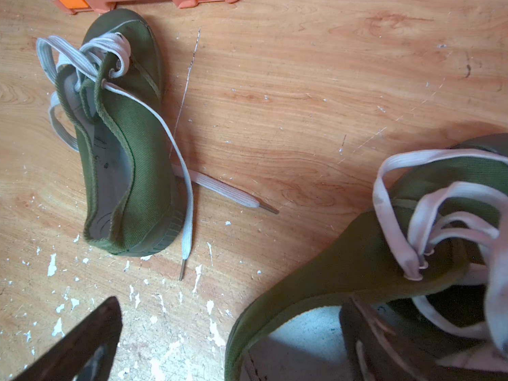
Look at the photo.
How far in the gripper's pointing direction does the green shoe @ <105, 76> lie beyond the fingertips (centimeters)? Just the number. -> 12.7
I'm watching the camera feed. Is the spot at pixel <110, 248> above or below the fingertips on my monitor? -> above
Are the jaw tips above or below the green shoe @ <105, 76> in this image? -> below
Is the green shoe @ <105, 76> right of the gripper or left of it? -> left
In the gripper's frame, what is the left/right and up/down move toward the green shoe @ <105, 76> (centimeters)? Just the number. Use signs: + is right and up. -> (-10.1, 7.4)
